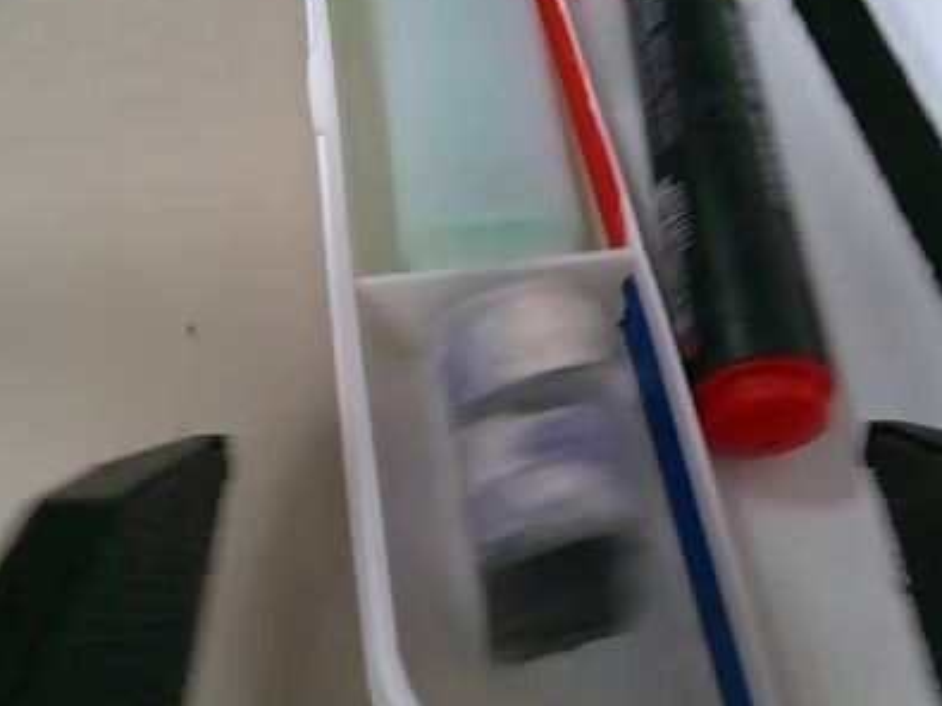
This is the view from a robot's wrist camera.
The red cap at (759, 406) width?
1.6 centimeters

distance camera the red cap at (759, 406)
11.8 centimeters

